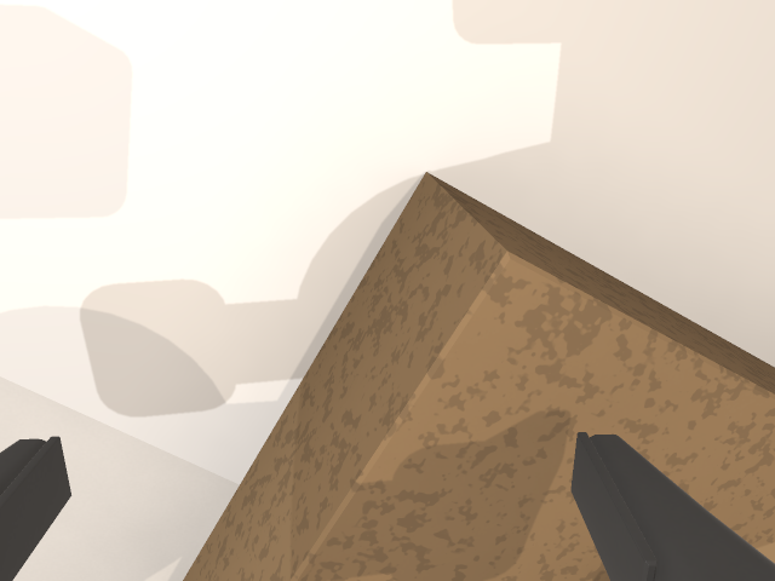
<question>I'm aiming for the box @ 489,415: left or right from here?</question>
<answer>right</answer>
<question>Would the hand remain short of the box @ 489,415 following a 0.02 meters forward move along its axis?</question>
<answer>nope</answer>
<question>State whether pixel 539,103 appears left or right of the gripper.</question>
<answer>right</answer>
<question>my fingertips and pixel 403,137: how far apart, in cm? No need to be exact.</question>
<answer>around 7 centimeters</answer>
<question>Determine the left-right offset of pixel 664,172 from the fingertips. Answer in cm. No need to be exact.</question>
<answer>8 centimeters to the right</answer>
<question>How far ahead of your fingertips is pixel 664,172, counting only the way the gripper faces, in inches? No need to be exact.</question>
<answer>around 3 inches</answer>
